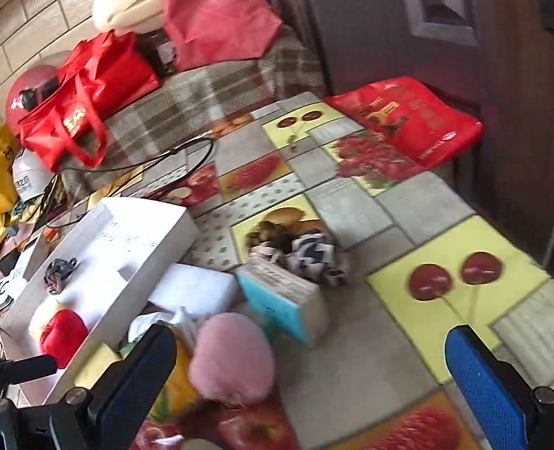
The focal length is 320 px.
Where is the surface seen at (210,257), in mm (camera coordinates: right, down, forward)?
(-76, 37, 359)

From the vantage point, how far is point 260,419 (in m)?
0.202

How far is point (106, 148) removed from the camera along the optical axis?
698 millimetres

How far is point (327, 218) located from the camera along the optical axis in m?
0.337

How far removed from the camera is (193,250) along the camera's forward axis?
0.380m

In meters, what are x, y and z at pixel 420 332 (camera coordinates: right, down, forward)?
(0.103, 0.079, 0.208)

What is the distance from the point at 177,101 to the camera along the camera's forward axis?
706 mm

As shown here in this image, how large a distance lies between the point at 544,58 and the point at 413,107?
1.417ft

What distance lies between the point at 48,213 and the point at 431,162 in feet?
3.223

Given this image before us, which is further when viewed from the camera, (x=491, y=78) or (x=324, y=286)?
(x=491, y=78)

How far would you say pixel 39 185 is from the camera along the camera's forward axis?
78.2cm

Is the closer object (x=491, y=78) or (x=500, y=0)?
(x=500, y=0)

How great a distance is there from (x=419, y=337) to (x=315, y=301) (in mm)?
81

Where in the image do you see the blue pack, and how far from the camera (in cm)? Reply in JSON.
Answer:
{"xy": [286, 301], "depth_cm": 21.7}

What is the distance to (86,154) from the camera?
2.288 feet

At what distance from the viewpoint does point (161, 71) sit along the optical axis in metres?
0.788

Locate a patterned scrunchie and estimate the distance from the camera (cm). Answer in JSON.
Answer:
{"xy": [317, 259], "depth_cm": 25.3}

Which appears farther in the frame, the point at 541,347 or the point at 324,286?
the point at 324,286

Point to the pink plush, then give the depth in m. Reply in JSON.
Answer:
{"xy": [231, 366], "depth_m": 0.198}

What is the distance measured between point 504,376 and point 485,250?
20.5 cm
